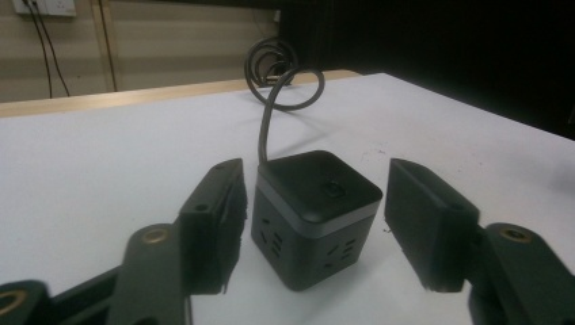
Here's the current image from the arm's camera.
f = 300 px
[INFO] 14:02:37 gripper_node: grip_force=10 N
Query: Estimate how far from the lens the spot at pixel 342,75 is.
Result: 67.7 cm
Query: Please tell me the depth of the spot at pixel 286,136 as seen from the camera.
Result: 34.0 cm
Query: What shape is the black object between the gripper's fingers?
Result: It is shaped like a cube with rounded edges.
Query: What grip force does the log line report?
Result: The log line reports a grip force of 10 N.
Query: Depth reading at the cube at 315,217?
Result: 14.7 cm
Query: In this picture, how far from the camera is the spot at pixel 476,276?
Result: 6.9 cm
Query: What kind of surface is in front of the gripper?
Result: A white tabletop
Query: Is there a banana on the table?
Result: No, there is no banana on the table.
